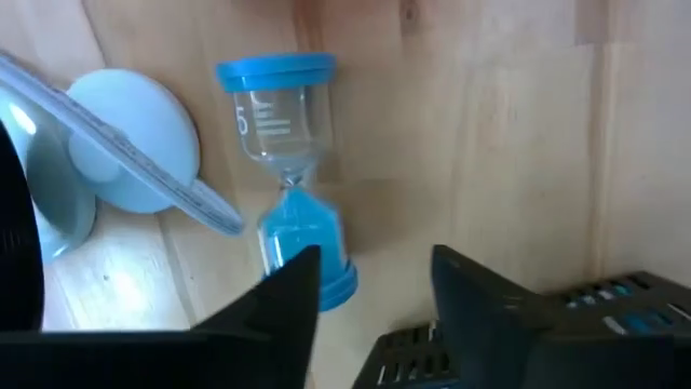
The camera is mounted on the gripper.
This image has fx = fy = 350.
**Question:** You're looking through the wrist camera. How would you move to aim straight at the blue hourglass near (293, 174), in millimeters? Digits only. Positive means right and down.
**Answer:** -30, -20

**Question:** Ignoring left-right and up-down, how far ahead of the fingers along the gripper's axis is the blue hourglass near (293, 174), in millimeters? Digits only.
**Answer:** 26

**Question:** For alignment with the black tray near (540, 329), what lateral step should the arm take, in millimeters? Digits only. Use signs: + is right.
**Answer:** +23

